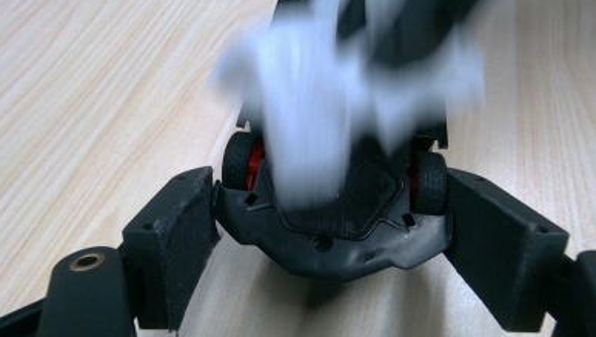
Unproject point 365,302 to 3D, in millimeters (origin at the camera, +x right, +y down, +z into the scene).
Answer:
(23, 45, 112)

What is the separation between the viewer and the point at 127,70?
0.185 metres

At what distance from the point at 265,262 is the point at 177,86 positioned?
105 mm

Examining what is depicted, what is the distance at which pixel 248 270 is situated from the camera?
12.2 cm

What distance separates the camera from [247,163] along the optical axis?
91 mm

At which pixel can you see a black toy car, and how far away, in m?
(331, 230), 0.081 m

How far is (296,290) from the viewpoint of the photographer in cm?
11.6

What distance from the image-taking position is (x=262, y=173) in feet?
0.295

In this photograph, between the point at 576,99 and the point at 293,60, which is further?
the point at 576,99

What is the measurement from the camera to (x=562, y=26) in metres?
0.163

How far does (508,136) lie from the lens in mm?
137

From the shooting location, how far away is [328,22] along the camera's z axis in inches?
3.15

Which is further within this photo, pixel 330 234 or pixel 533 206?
pixel 533 206

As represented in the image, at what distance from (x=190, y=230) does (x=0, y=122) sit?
17.2cm

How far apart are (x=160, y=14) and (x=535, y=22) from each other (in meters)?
0.210

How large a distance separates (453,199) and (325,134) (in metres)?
0.039

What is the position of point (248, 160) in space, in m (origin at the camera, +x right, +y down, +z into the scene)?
(-0.013, -0.002, 0.091)
